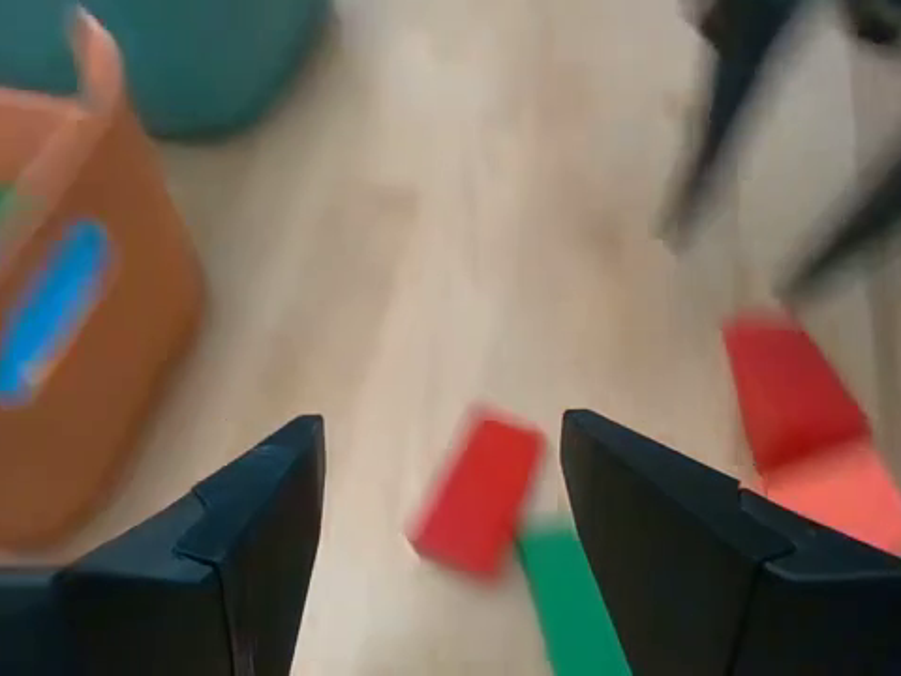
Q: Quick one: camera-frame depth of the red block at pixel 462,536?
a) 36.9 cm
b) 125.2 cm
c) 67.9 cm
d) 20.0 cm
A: d
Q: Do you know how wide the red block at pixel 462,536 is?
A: 2.9 cm.
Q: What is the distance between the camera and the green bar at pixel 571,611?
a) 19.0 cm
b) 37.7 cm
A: a
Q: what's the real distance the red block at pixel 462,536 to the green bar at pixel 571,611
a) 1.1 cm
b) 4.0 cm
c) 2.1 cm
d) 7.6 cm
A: b
